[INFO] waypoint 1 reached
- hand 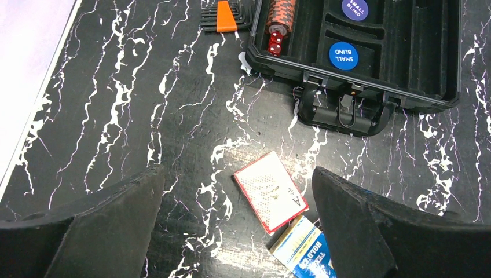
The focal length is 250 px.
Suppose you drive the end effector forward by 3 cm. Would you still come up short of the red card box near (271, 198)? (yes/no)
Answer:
Yes
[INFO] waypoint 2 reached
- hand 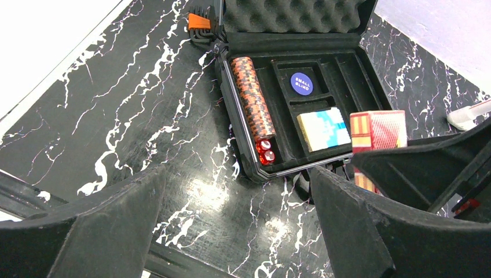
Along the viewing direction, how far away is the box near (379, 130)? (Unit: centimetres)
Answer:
23.4 cm
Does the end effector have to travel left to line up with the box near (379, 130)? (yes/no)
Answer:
No
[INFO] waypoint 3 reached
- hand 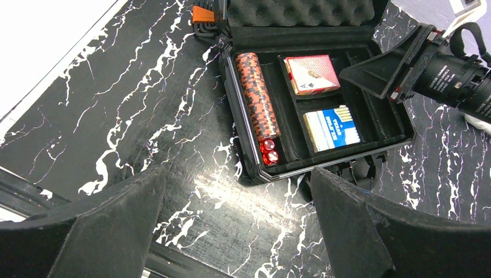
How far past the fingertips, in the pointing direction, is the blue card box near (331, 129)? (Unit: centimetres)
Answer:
19.4 cm
